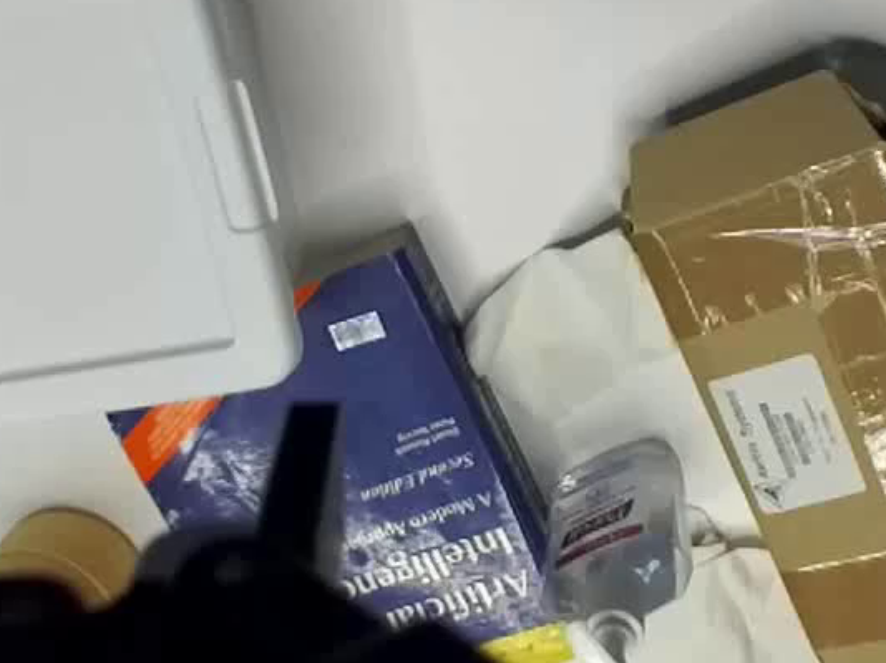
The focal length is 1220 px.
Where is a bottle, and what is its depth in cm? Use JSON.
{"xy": [621, 546], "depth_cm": 56.3}
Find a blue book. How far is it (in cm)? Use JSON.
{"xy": [437, 562], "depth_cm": 63.9}
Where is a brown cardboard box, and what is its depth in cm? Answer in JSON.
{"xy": [798, 206], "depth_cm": 53.5}
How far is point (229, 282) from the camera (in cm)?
51.0
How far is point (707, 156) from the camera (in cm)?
54.3
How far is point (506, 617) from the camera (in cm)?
64.6
